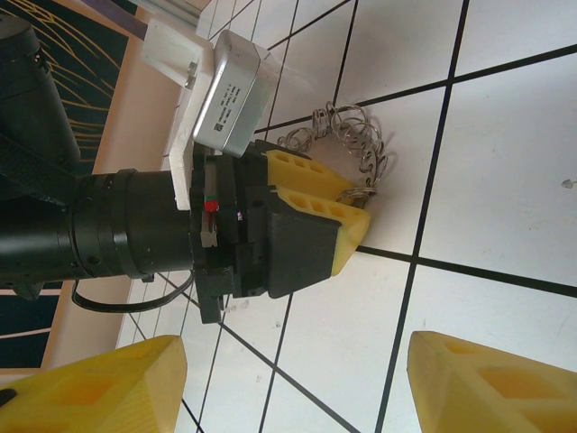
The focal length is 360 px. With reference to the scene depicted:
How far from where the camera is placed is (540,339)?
0.136m

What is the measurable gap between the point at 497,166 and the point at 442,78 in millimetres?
66

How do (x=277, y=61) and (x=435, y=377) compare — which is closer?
(x=435, y=377)

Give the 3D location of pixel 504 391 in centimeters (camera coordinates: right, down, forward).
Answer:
(4.4, 3.5, 7.2)

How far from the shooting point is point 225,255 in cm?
17.2

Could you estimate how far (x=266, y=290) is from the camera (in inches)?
7.88

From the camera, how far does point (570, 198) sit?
0.138 m

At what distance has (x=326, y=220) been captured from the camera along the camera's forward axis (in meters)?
0.177

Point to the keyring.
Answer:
(346, 135)

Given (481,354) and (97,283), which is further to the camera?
(97,283)

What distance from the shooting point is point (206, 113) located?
0.459 feet

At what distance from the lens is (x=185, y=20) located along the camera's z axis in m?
0.740

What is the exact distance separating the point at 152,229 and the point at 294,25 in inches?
11.30

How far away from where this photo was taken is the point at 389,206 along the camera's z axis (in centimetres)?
21.2

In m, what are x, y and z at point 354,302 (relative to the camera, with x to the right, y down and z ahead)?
(0.041, 0.050, 0.217)

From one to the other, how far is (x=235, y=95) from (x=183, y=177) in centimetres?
4.3

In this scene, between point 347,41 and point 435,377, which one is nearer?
point 435,377

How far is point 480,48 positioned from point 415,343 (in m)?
0.168
